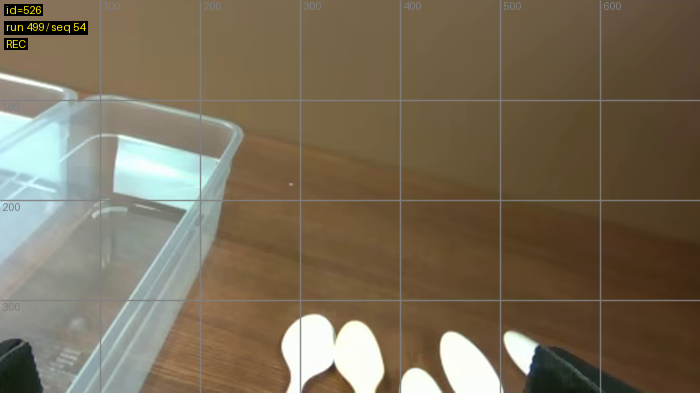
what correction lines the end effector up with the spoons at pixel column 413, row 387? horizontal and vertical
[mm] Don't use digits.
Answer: eighty-six millimetres to the right, one hundred ninety millimetres down
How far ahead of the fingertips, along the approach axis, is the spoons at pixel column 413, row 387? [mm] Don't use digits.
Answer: one hundred seventy-five millimetres
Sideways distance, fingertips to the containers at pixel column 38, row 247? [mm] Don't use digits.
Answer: one hundred eighty-six millimetres to the left
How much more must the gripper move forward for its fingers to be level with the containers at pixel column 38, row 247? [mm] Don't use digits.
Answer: two hundred fifty-three millimetres
